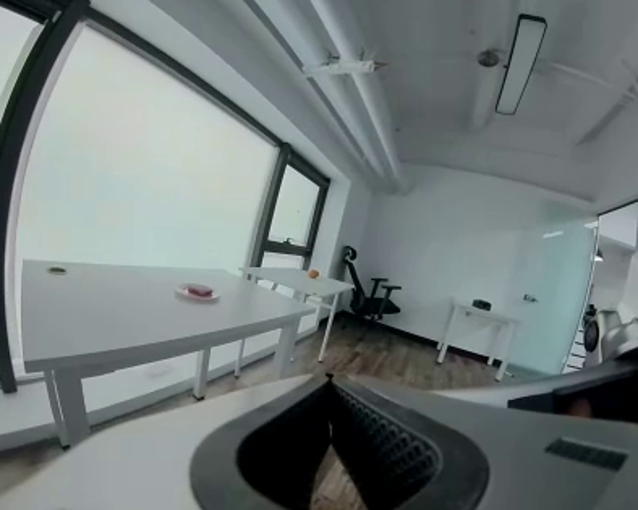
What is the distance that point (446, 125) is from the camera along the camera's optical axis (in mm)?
3026

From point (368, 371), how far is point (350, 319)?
1.304 m

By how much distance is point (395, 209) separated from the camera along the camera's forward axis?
3215 mm

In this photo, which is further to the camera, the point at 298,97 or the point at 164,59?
the point at 298,97

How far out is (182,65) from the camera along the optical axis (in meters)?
0.995

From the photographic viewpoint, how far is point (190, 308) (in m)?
0.632

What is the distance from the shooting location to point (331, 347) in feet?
7.773

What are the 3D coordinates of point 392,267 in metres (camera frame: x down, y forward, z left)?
(0.176, 3.201, -0.990)

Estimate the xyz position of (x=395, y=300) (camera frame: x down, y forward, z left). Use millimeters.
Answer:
(612, 3163, -1030)

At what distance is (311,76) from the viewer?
4.051 ft

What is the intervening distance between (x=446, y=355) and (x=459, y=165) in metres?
2.508

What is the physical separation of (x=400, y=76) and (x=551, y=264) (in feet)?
9.809

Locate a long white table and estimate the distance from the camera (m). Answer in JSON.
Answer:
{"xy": [119, 314], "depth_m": 0.458}

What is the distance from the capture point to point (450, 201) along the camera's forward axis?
9.601 ft

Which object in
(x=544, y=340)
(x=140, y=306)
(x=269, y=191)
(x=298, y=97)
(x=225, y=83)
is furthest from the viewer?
(x=544, y=340)

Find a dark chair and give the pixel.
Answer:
(378, 295)

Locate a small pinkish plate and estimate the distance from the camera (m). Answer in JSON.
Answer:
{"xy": [196, 293], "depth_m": 0.739}

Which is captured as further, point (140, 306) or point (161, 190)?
point (161, 190)

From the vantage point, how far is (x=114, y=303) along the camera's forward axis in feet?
1.635

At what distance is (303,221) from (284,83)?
4.533 ft
